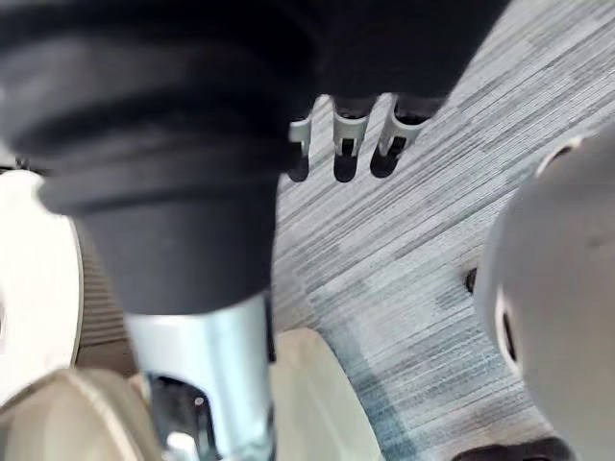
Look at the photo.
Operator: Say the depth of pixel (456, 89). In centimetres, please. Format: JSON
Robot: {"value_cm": 57.5}
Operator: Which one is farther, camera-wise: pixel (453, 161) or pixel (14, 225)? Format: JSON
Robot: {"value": "pixel (14, 225)"}
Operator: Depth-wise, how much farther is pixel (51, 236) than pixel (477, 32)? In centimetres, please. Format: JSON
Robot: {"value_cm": 52.2}
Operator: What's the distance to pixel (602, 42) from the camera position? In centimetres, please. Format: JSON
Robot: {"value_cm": 49.2}
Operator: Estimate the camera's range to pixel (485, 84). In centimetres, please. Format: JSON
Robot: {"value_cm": 55.6}
